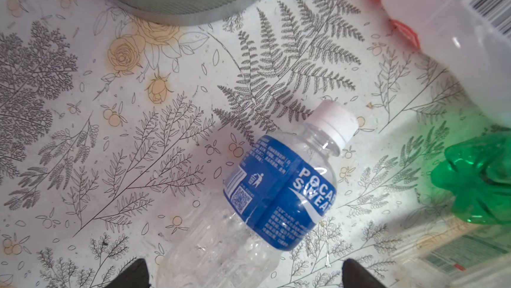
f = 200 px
[request] If the image were rotated by four quarter turns, would the green bottle near column 473, row 171 sit on the right or left?
[reply] right
[request] Which side of the green bottle near column 473, row 171, right or left as the camera sees it, would you poke so that it slides farther from the blue-labelled bottle near column 278, row 196?
[reply] left
